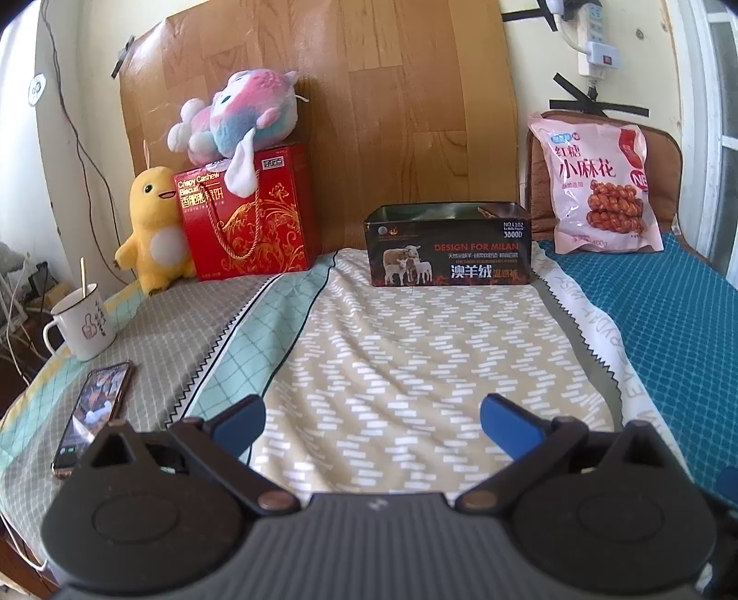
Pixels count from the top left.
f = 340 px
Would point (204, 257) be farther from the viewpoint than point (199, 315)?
Yes.
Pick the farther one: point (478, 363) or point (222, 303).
Point (222, 303).
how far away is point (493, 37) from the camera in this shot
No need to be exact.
398mm.
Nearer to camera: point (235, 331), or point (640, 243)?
Point (235, 331).
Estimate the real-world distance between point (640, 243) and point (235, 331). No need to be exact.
599mm.
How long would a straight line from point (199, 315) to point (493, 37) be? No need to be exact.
624mm.
